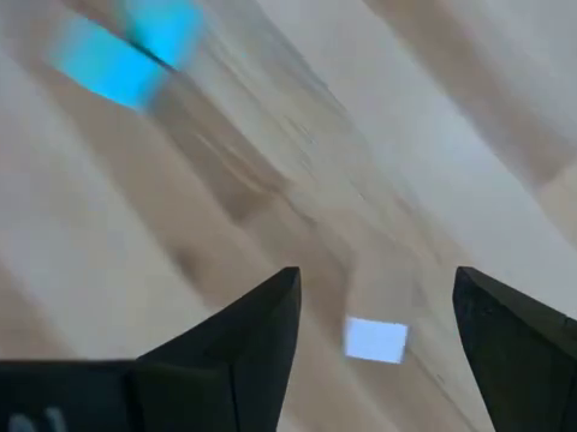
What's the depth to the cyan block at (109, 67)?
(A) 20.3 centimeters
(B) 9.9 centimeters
(A) 20.3 centimeters
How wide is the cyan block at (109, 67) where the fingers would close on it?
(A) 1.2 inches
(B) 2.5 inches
(A) 1.2 inches
